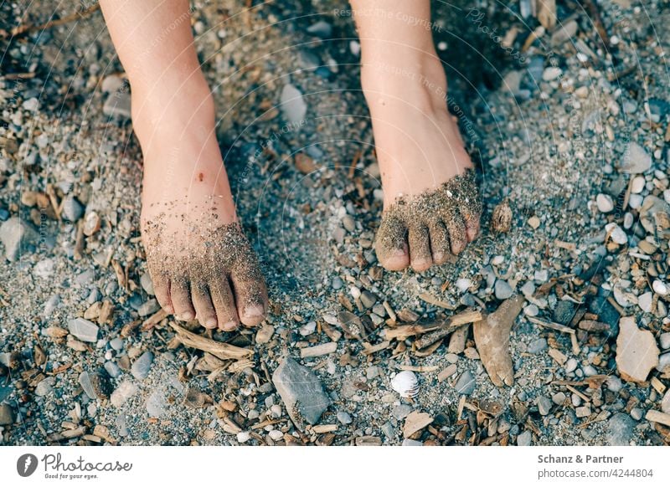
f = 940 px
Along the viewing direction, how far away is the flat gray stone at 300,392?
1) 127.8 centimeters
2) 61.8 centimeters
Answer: 2) 61.8 centimeters
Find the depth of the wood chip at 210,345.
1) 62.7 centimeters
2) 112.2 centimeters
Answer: 1) 62.7 centimeters
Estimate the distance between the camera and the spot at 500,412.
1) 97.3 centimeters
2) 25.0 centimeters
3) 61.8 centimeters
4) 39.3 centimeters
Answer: 3) 61.8 centimeters
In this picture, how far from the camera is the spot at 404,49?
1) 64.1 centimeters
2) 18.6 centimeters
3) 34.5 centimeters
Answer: 1) 64.1 centimeters
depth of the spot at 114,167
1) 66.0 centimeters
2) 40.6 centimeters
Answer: 1) 66.0 centimeters
